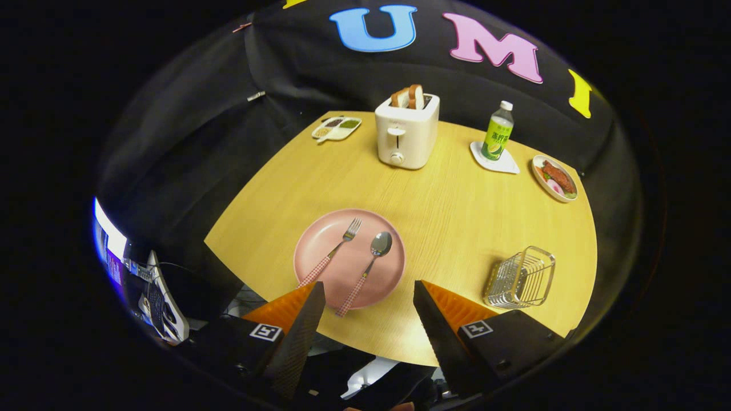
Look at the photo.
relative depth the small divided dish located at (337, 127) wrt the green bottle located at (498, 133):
11.9 inches
